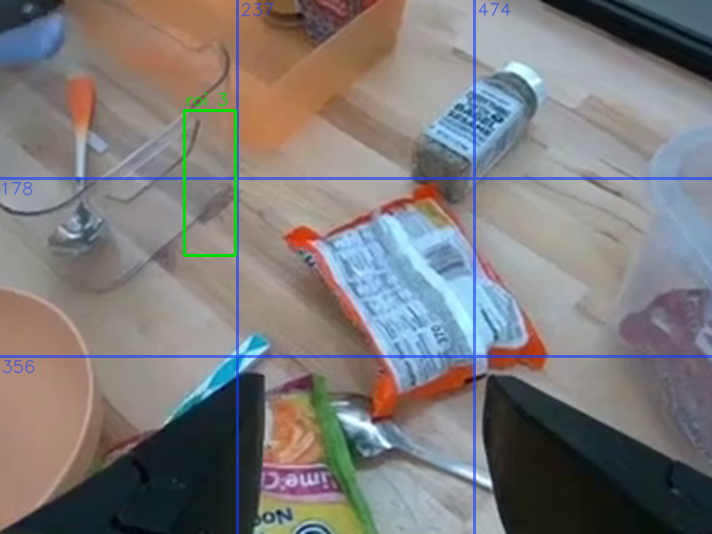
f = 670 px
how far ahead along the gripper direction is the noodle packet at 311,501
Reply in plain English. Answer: 18.4cm along the approach axis.
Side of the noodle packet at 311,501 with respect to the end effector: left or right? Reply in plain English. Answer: Confirmed: left.
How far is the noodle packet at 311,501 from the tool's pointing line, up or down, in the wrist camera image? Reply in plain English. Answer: That's 16.5cm down, gripper frame.
